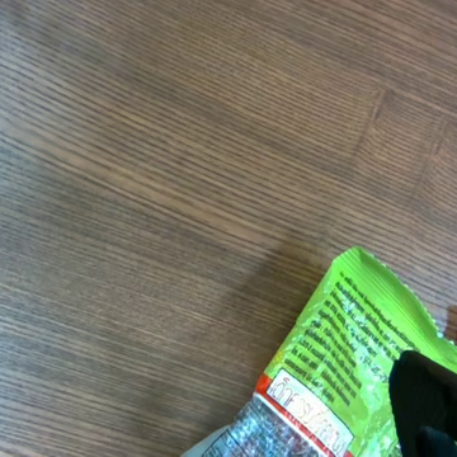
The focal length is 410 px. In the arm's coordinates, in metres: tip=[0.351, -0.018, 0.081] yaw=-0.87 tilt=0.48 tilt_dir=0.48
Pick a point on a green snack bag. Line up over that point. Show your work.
Green snack bag: at (317, 413)
Where the gripper would land: (162, 306)
Offset right in the picture: about 0.062 m
Offset up in the picture: about -0.040 m
Picture right, in the arm's axes = (cos(yaw), sin(yaw)) = (cos(-0.87), sin(-0.87)) = (0.645, -0.764)
Picture up, in the arm's axes = (-sin(yaw), cos(yaw)) = (0.764, 0.645)
Move = offset right * picture right + offset up * picture up = 0.062 * (0.645, -0.764) + (-0.040) * (0.764, 0.645) = (0.009, -0.073) m
Target = tip + move = (0.351, -0.018) + (0.009, -0.073) = (0.360, -0.091) m
Length of the move = sqrt(0.009^2 + (-0.073)^2) = 0.074 m
Lined up before the move (within 0.02 m)? 0.074 >= 0.02, so no
